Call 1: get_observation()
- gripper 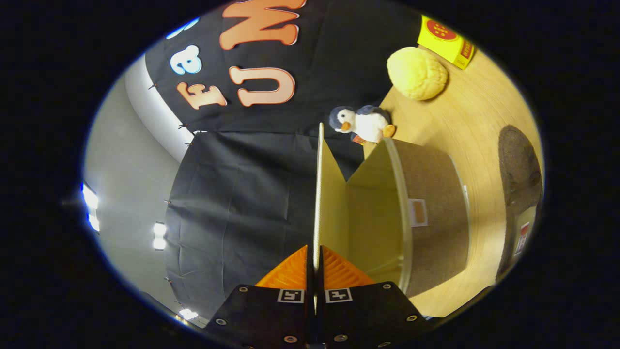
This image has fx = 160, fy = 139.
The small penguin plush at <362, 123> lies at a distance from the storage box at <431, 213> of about 0.404 m.
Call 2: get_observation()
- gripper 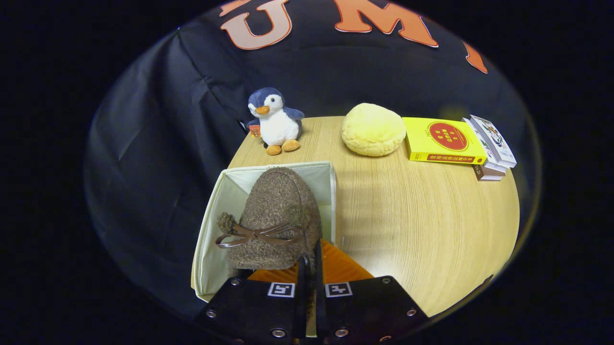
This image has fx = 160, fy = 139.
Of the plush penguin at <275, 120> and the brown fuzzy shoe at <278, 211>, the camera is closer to the brown fuzzy shoe.
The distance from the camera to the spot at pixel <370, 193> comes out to 0.345 m.
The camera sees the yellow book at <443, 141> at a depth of 0.314 m.
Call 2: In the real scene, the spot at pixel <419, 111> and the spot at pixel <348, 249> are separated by 0.613 m, point to point.
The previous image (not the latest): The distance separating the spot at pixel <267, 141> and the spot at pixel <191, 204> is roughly 0.724 m.
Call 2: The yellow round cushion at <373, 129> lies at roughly 0.319 m from the camera.
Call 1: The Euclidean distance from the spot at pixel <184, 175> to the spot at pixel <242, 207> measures 0.608 m.
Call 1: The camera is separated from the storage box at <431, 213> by 0.152 m.
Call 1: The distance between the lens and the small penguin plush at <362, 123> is 0.464 m.
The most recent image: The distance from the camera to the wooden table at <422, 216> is 0.281 m.
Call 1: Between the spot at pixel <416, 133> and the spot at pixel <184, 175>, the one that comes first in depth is the spot at pixel <416, 133>.
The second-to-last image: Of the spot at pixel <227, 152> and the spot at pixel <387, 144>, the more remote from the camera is the spot at pixel <227, 152>.
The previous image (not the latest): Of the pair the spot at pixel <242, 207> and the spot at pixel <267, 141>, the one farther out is the spot at pixel <267, 141>.
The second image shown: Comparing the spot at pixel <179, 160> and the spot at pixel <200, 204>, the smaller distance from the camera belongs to the spot at pixel <179, 160>.
